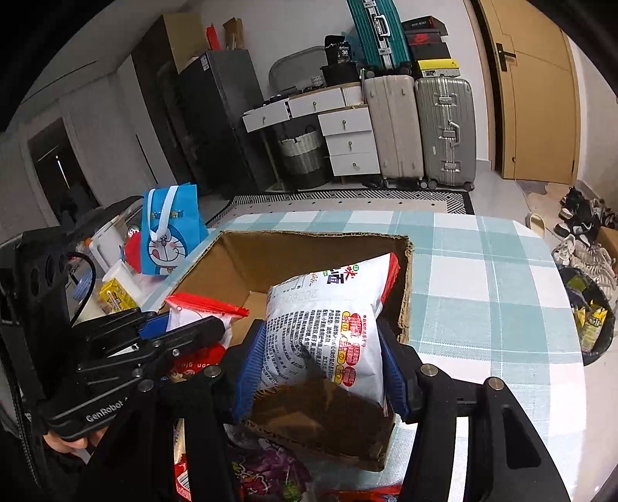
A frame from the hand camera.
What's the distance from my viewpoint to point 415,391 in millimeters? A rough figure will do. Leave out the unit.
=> 67
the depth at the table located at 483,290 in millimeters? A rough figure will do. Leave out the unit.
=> 272
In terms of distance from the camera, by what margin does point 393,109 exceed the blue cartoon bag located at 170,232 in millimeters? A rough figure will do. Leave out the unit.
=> 779
